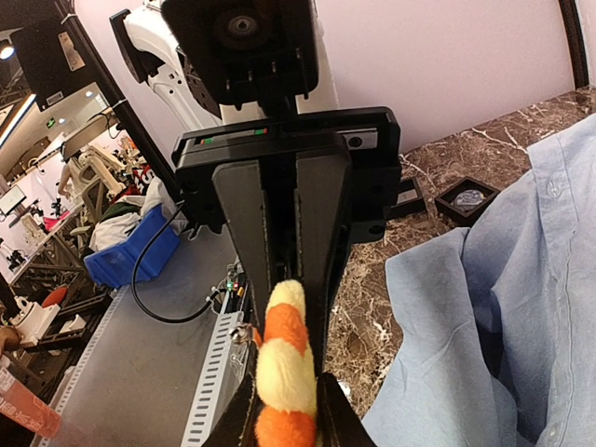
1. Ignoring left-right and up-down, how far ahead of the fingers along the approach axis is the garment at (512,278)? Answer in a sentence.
The forward offset of the garment at (512,278) from the gripper's fingertips along the approach axis is 3.3 inches.
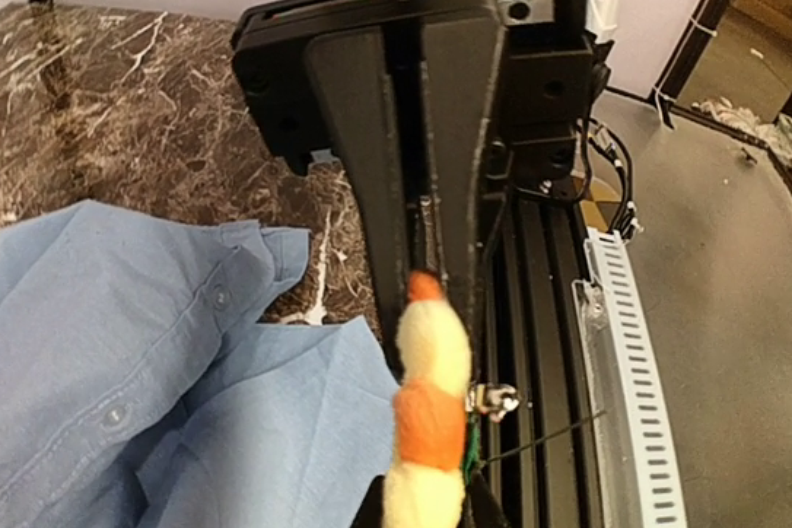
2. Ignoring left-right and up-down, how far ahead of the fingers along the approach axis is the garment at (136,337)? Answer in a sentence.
The forward offset of the garment from the gripper's fingertips along the approach axis is 3.3 inches.
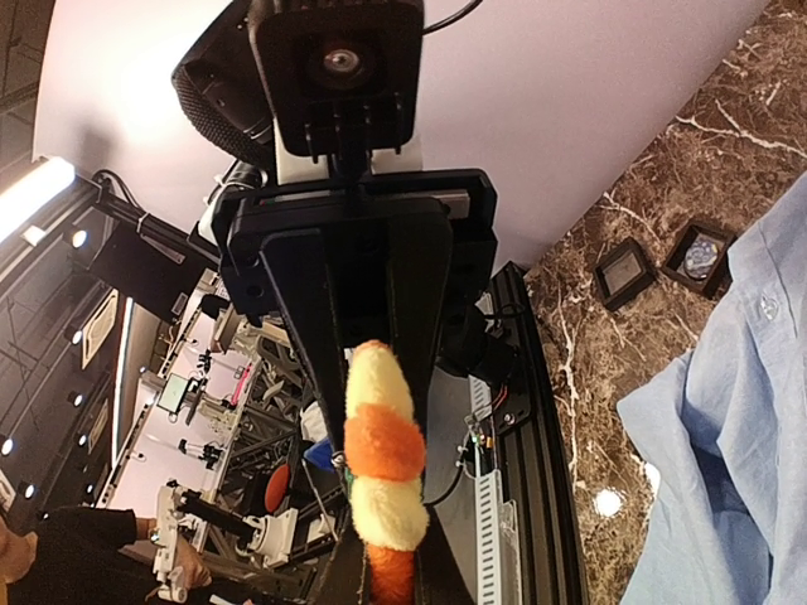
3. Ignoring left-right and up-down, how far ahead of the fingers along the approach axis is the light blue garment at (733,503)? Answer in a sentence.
The forward offset of the light blue garment from the gripper's fingertips along the approach axis is 3.0 inches.
